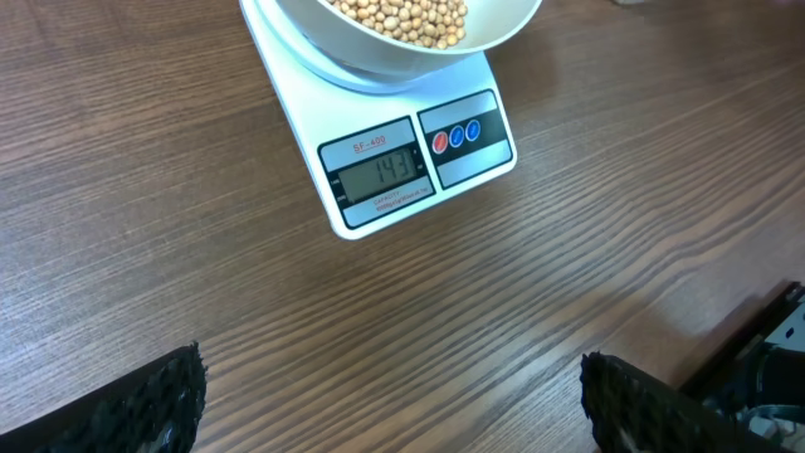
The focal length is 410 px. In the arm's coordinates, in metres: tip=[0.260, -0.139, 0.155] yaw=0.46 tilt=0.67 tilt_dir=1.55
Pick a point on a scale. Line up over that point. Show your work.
Scale: pixel (415, 164)
Spot straight below the gripper: (305, 314)
Error right in the image ≈ 0.065 m
Error up in the image ≈ 0.098 m
Image right, in the arm's axes = (cos(yaw), sin(yaw)) = (cos(0.46), sin(0.46)) = (0.896, 0.444)
Image up, in the arm's axes = (-sin(yaw), cos(yaw)) = (-0.444, 0.896)
Move = error right × image right + error up × image up = 0.065 × (0.896, 0.444) + 0.098 × (-0.444, 0.896) = (0.015, 0.117) m
Target = tip + move = (0.260, -0.139) + (0.015, 0.117) = (0.275, -0.022) m
Length of the move = √(0.015² + 0.117²) = 0.118 m
Lined up before moving (within 0.02 m)? 0.118 ≥ 0.02, so no
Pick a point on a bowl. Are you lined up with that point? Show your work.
Bowl: pixel (365, 53)
Spot straight below the gripper: (305, 314)
Error right in the image ≈ 0.012 m
Error up in the image ≈ 0.131 m
Image right, in the arm's axes = (cos(yaw), sin(yaw)) = (cos(0.46), sin(0.46)) = (0.896, 0.444)
Image up, in the arm's axes = (-sin(yaw), cos(yaw)) = (-0.444, 0.896)
Move = error right × image right + error up × image up = 0.012 × (0.896, 0.444) + 0.131 × (-0.444, 0.896) = (-0.047, 0.123) m
Target = tip + move = (0.260, -0.139) + (-0.047, 0.123) = (0.213, -0.016) m
Length of the move = √((-0.047)² + 0.123²) = 0.132 m
Lined up (within 0.02 m)? 0.132 ≥ 0.02, so no
